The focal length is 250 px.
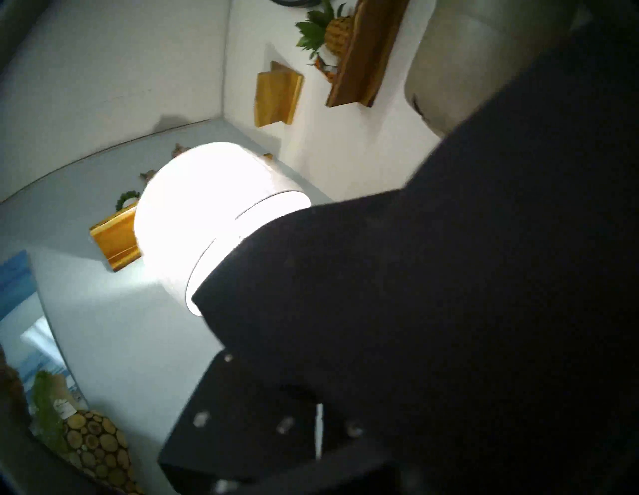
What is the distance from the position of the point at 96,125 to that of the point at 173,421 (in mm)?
1578

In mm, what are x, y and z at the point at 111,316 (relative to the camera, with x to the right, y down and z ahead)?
(-763, 276, 794)

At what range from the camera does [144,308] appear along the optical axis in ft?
2.802

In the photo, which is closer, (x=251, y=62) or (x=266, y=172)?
(x=266, y=172)

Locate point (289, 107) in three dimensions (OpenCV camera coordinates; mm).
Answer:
(-152, -790, 1369)

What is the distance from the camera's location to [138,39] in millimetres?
1014

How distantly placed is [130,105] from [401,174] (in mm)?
1623

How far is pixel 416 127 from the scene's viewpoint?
1.027 meters

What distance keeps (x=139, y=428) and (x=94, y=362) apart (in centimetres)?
27.7

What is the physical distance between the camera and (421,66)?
0.507 m

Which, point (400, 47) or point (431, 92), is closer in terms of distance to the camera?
point (431, 92)

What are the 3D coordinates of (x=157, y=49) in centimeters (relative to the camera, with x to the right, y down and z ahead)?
(-91.3, -111.6, 114.1)

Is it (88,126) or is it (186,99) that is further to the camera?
(186,99)

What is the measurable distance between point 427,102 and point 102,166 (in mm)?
1656

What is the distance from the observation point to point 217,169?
1.816 ft

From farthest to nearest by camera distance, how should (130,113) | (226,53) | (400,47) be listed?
1. (226,53)
2. (130,113)
3. (400,47)

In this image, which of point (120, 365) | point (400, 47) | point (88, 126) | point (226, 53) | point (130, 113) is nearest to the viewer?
point (120, 365)

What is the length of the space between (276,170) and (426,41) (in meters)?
0.479

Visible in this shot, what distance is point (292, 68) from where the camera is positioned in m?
1.250

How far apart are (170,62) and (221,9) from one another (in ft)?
1.501

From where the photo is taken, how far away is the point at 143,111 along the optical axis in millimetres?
1341

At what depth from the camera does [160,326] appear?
834 mm

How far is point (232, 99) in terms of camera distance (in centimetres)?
166.6
